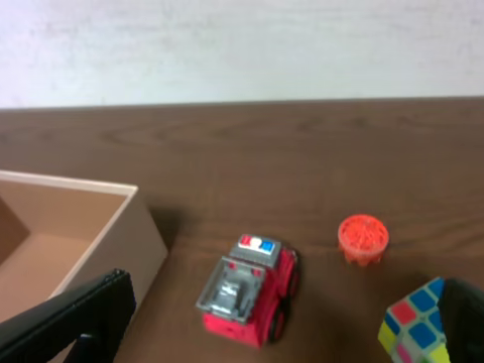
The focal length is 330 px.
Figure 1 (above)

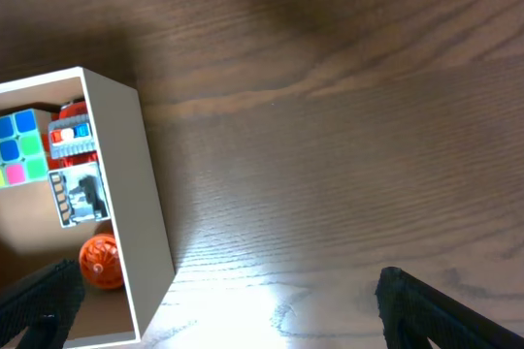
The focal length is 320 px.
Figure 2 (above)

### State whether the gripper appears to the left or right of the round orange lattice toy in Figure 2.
right

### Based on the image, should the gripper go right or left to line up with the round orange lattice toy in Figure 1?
right

